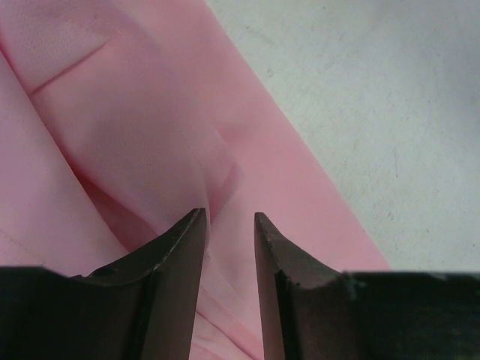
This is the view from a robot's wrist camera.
Relative to the TCP, is the pink cloth at x=137, y=119 off to the right? Format: JSON
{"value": false}
Quick check: fingertips to the pink cloth at x=137, y=119, along the approach axis, how far (inches)? Format: JSON
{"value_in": 1.5}
